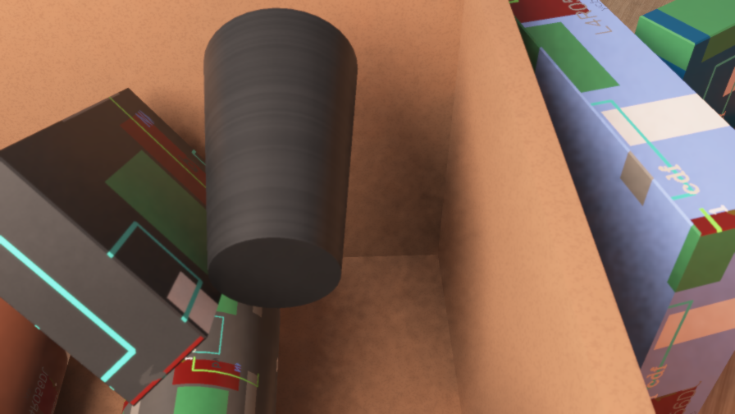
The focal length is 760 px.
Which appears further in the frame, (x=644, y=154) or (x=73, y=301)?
(x=644, y=154)

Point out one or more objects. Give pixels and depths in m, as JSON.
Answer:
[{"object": "cup", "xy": [277, 156], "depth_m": 0.291}, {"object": "box", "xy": [109, 241], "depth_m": 0.258}]

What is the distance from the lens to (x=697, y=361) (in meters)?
0.36

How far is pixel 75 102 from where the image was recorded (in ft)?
1.41

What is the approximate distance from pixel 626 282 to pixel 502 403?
0.264 feet

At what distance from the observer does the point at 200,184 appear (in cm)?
38.2

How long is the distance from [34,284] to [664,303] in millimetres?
246

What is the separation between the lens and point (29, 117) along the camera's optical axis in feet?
1.43

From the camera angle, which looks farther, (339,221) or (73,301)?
(339,221)

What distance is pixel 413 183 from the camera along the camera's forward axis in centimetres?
48.3

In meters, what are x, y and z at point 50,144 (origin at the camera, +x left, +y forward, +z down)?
(0.116, 0.279, -0.023)

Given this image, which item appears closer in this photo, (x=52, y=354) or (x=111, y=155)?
(x=111, y=155)

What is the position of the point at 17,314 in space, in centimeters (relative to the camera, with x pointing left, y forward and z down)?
(18.7, 40.5, 5.7)

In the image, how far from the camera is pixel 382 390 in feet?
1.48

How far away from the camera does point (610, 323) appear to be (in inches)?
8.60

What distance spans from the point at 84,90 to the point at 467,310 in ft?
0.80

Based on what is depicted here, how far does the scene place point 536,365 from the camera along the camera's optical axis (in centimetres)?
26.6

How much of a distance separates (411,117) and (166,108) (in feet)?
0.47
